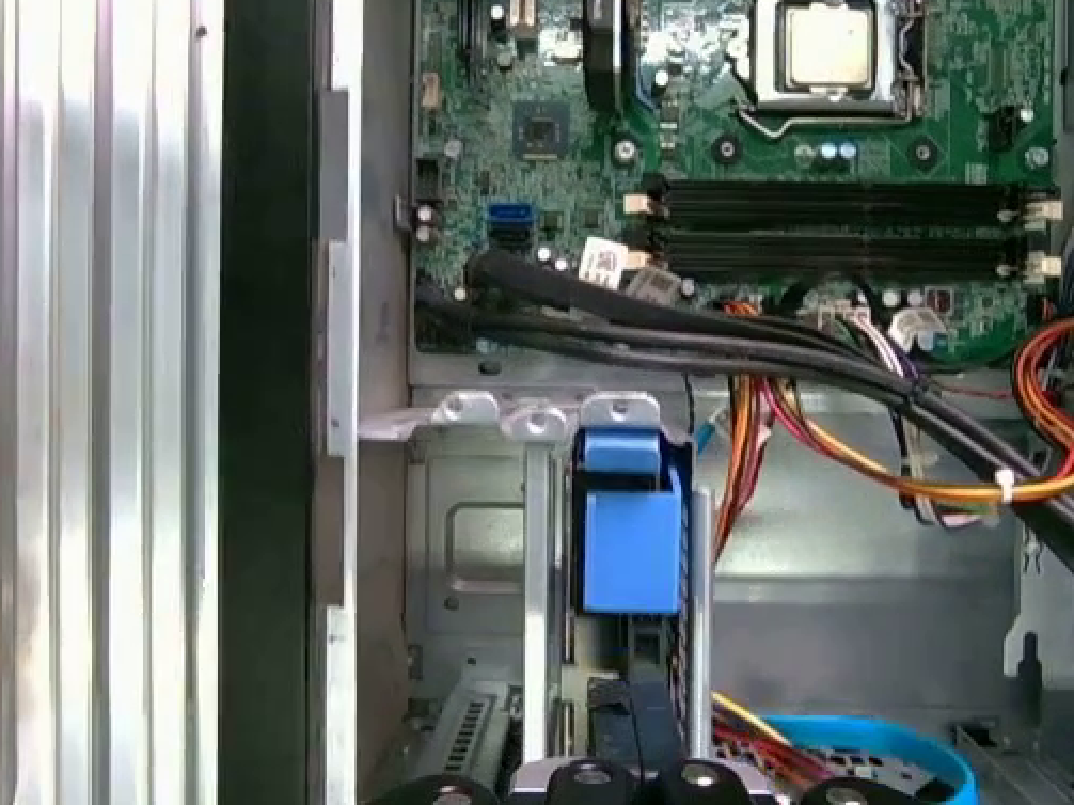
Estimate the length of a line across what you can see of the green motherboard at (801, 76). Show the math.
True size ≈ 24.6 cm
Edge pixels: (417, 76), (1055, 76)
Apparent size = 1055 - 417 = 638 px
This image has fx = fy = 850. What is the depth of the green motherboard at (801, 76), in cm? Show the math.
Depth = focal length × true size / apparent size = 850 × 24.6 / 638 = 32.8 cm
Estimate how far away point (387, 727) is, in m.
0.290
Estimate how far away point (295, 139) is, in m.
0.170
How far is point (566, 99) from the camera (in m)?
0.326
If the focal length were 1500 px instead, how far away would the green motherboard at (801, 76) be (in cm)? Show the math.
Depth = focal length × true size / apparent size = 1500 × 24.6 / 638 = 57.8 cm
